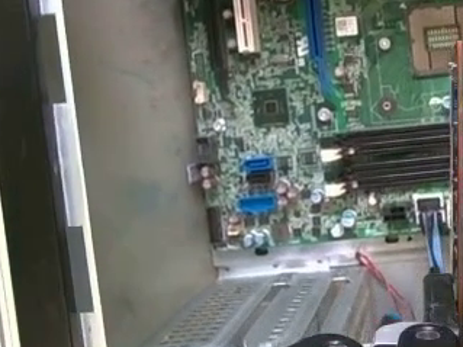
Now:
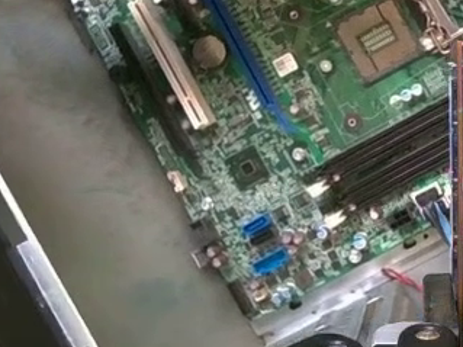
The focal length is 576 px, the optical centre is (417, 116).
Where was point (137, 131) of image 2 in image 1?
[181, 29]
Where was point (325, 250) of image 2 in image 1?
[312, 213]
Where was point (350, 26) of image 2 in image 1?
[422, 16]
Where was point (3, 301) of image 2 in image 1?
[20, 151]
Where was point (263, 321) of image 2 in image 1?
[225, 255]
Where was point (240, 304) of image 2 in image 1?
[211, 230]
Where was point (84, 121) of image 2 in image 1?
[142, 2]
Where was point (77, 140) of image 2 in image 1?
[129, 18]
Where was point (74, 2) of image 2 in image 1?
out of view
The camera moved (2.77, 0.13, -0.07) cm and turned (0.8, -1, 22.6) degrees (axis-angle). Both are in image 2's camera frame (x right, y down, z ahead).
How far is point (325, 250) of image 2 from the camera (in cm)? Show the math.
Match in image 1: (312, 213)
Lens distortion: small
Corrected for the turn = (312, 213) rotated by (-0.8, 1, -22.6) degrees = (369, 252)
Shift in x = 369 - 325 = 44 px
Pixels from centre = 369 - 417 = -48 px
Depth = (focal length × move right - pixels from centre × move ahead) / shift = (576 × 2.77 - (-48) × (-0.07)) / 44 = (1595.52 - 3.36) / 44 = 1592.16 / 44 = 36.2 cm
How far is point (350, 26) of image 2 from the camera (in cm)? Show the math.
Match in image 1: (422, 16)
Lens distortion: small
Corrected for the turn = (422, 16) rotated by (-0.8, 1, -22.6) degrees = (395, 28)
Shift in x = 395 - 350 = 45 px
Pixels from centre = 395 - 417 = -22 px
Depth = (focal length × move right - pixels from centre × move ahead) / shift = (576 × 2.77 - (-22) × (-0.07)) / 45 = (1595.52 - 1.54) / 45 = 1593.98 / 45 = 35.4 cm
